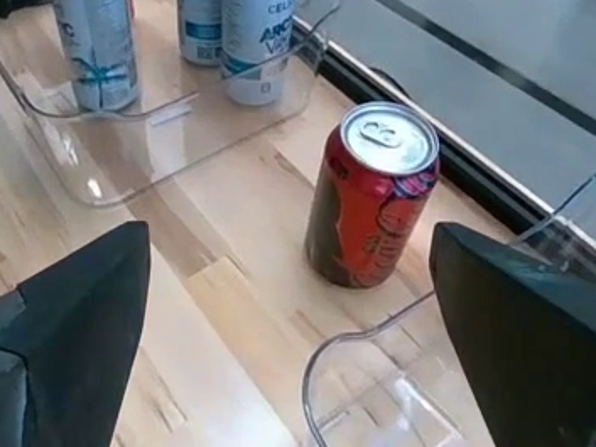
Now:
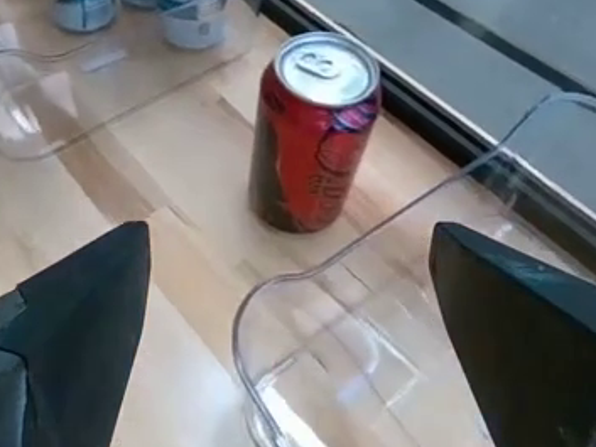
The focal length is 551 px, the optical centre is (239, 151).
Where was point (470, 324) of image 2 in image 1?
on the gripper
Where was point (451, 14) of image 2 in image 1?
[491, 63]
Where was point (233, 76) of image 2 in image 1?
[290, 132]
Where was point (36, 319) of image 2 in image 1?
on the gripper
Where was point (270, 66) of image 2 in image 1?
[335, 132]
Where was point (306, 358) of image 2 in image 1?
[358, 411]
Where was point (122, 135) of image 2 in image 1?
[186, 187]
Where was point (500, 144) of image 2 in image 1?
[555, 212]
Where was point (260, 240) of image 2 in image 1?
[315, 293]
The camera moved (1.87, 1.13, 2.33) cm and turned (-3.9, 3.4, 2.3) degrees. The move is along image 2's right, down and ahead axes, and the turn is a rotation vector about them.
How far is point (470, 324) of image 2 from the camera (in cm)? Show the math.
Same point in image 1: it moves with the camera, so can't triangulate
Depth ~ 9.1 cm
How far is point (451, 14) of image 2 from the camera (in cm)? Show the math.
Same point in image 1: (491, 63)
Lens distortion: small
With the camera's turn undone = (491, 63) rotated by (3.9, -3.4, -2.3) degrees = (451, 17)
Parallax in y = 17 - 14 = 3 px, too small to triangulate
Depth ~ 191.6 cm
